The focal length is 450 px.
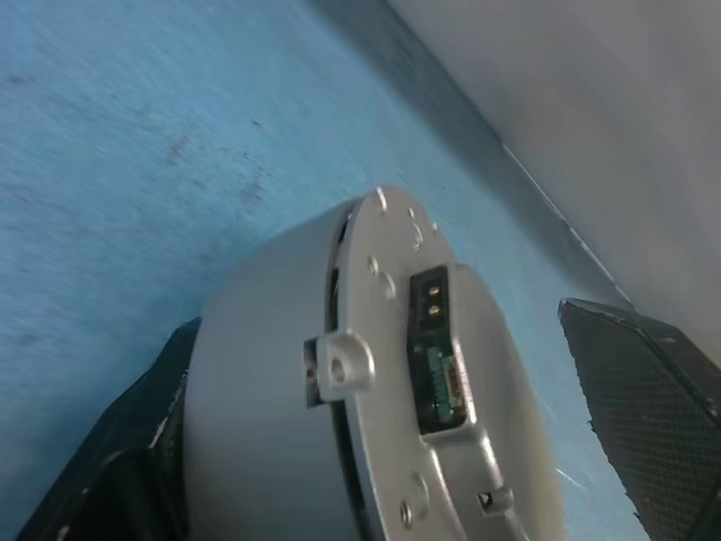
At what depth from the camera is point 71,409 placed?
0.08m

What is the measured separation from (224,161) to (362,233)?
0.10 meters

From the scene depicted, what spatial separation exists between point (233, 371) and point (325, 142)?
0.17 m

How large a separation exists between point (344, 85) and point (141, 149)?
183 mm

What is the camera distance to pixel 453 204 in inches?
12.49

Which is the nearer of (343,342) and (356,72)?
(343,342)

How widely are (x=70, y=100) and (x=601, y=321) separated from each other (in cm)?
14.0

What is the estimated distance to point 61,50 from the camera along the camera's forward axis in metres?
0.12

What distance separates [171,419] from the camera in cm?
6.4

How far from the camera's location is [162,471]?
0.06 meters

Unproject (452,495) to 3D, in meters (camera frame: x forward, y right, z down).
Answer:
(0.069, 0.014, 0.035)

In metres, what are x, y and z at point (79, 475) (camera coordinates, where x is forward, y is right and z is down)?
(0.058, -0.038, 0.027)

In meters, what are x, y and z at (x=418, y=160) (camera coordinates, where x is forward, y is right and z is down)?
(0.310, 0.039, -0.079)

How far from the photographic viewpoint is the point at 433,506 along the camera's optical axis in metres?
0.07

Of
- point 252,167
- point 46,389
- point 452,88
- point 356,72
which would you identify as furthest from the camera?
point 452,88

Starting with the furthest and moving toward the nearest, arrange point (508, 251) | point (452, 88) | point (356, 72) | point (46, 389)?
point (452, 88), point (508, 251), point (356, 72), point (46, 389)

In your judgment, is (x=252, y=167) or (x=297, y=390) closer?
(x=297, y=390)

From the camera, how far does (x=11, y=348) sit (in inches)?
3.06

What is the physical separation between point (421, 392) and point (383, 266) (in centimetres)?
2.2

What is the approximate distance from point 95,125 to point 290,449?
107 millimetres

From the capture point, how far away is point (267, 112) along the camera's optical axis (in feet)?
0.63

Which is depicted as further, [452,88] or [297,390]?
[452,88]

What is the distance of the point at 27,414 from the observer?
2.94 inches
